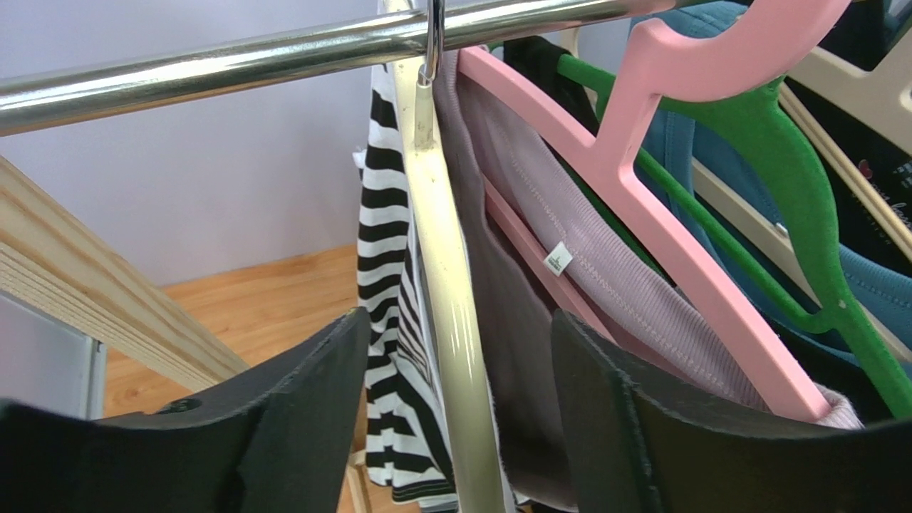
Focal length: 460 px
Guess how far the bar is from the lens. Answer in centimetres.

10.2 cm

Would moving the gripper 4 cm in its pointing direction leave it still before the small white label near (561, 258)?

yes

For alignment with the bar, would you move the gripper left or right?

left

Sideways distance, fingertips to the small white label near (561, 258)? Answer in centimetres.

right 5.0 cm

